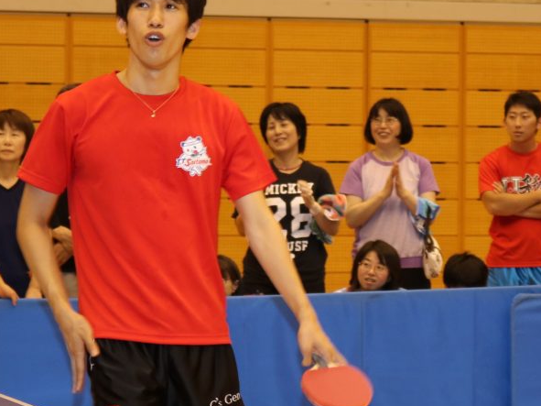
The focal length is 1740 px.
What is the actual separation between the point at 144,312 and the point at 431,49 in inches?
496

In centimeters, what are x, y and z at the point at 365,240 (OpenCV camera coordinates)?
(53, 21, 970)

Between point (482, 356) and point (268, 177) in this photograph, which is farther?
point (482, 356)

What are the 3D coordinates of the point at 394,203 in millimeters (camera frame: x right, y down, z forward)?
(692, 5, 9687)

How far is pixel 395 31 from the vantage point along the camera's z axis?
16.5 m

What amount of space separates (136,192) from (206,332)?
381 mm

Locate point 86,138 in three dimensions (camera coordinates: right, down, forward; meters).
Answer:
(-0.44, -0.15, 4.27)

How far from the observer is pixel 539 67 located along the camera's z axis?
16.7 m

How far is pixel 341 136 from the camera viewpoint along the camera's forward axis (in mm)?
16653

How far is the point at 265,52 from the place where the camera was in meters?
16.4

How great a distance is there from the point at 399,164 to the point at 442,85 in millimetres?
7238

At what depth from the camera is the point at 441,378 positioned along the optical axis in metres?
9.32

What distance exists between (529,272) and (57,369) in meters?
2.83

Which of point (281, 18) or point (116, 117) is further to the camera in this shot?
point (281, 18)

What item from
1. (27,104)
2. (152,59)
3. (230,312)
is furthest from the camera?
(27,104)

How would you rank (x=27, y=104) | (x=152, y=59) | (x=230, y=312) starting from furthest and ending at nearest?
(x=27, y=104) → (x=230, y=312) → (x=152, y=59)

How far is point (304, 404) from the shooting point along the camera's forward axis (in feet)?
30.1

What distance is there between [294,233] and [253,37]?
24.2ft

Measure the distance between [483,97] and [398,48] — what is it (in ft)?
3.20

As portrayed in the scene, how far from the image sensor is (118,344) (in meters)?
4.22

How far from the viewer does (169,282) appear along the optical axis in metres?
4.24

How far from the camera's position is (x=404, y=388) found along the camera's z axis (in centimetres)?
927

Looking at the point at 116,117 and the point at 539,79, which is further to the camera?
the point at 539,79
